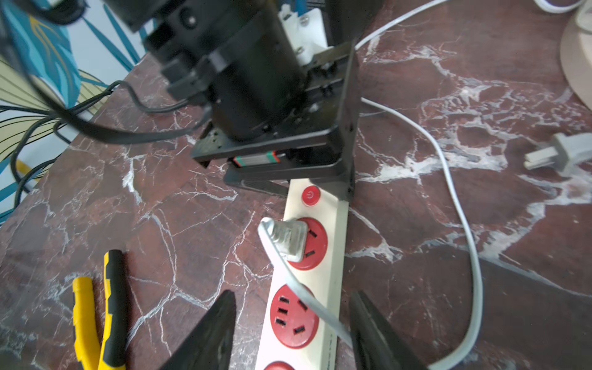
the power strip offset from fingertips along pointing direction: 40 mm
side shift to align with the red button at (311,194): right 15 mm
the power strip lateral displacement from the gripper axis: right 20 mm
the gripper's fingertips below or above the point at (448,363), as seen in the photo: above
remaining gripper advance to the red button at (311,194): 86 mm
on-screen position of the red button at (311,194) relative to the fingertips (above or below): above
